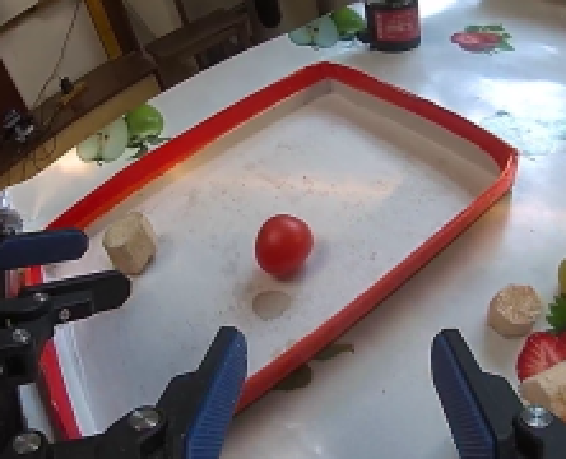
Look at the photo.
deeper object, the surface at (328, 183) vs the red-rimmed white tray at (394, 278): the surface at (328, 183)
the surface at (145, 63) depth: 1776 mm
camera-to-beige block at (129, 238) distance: 255 mm
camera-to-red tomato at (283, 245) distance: 228 mm
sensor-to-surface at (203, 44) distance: 1485 mm
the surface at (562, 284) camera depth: 182 mm
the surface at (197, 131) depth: 329 mm
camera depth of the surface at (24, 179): 1565 mm
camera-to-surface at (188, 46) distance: 1464 mm
